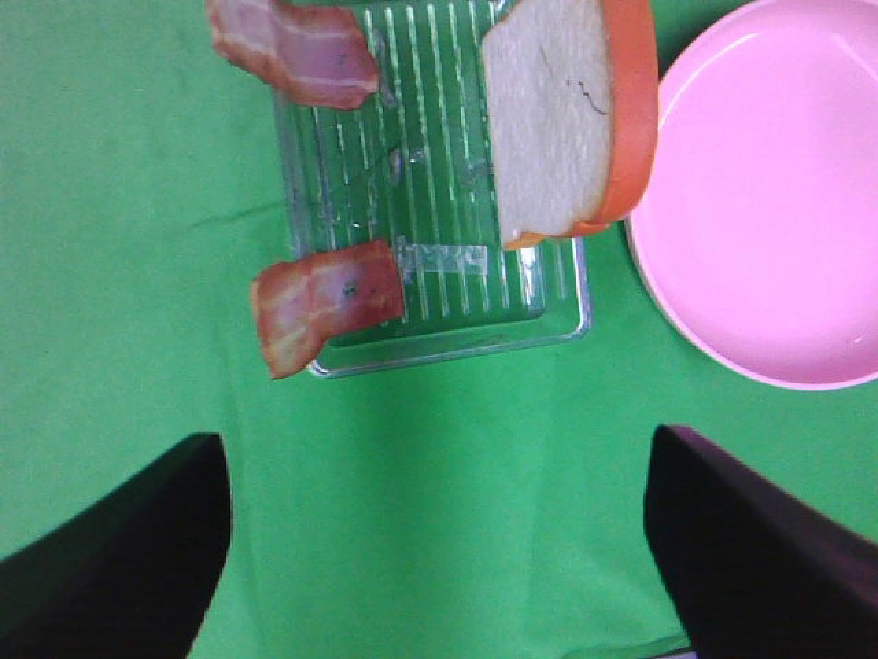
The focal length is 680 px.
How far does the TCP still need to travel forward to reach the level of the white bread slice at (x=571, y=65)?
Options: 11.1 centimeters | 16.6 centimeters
16.6 centimeters
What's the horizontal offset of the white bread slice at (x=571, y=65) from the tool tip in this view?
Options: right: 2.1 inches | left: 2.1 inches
right: 2.1 inches
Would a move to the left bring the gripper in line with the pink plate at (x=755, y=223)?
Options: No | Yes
No
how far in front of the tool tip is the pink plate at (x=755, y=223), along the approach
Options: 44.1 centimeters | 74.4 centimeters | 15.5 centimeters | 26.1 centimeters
26.1 centimeters
